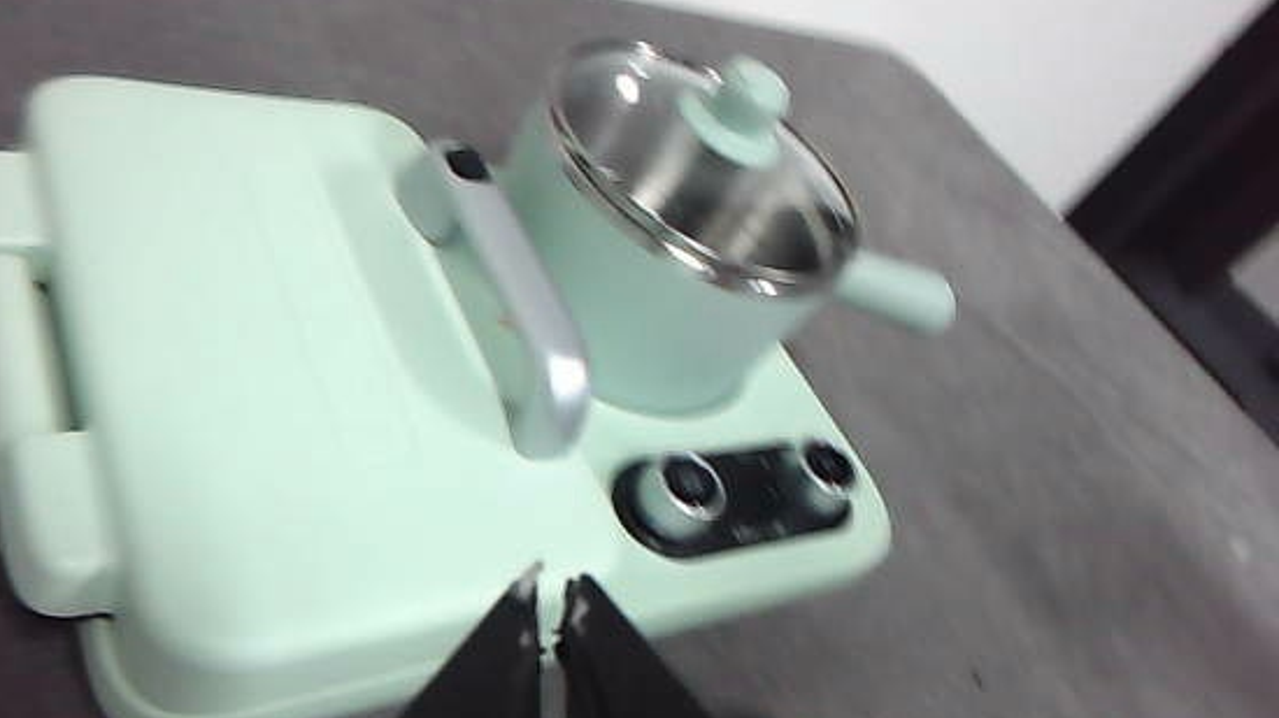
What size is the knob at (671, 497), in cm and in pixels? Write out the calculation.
Physical size ~ 3.6 cm
Edge pixels: (636, 497), (724, 497)
Size in pixels = 724 - 636 = 88 px
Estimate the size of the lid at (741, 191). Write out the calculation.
Physical size ~ 15.1 cm
Edge pixels: (586, 45), (831, 276)
Size in pixels = sqrt((831 - 586)**2 + (276 - 45)**2) = 337 px
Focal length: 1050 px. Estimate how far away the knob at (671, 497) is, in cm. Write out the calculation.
Distance from the camera = focal length * physical size / size in pixels = 1050 * 3.6 / 88 = 43.0 cm
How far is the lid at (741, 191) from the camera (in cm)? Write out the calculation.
Distance from the camera = focal length * physical size / size in pixels = 1050 * 15.1 / 337 = 47.0 cm
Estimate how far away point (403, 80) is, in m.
0.67
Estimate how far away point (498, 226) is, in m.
0.40
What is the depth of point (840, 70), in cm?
102.7
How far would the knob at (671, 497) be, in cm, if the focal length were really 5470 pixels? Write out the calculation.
Distance from the camera = focal length * physical size / size in pixels = 5470 * 3.6 / 88 = 223.8 cm
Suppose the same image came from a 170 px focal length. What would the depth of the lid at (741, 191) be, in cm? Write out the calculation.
Distance from the camera = focal length * physical size / size in pixels = 170 * 15.1 / 337 = 7.6 cm
